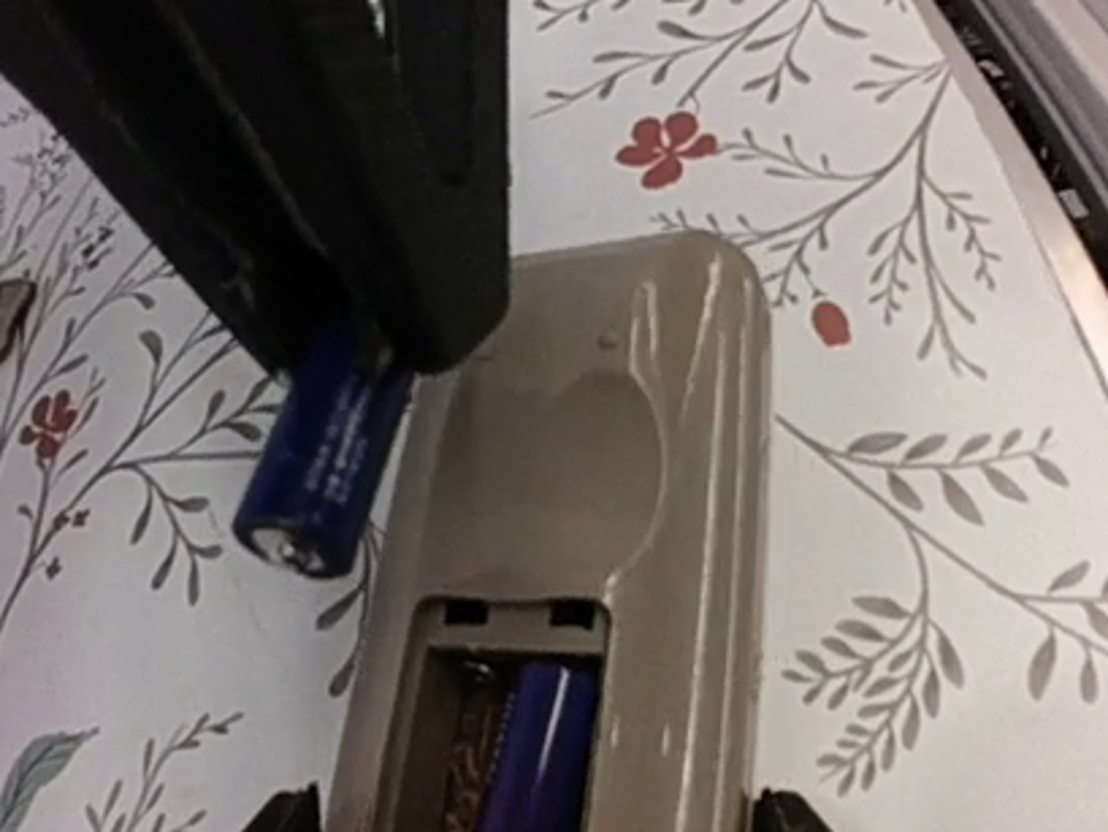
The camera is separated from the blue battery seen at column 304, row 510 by 3in.
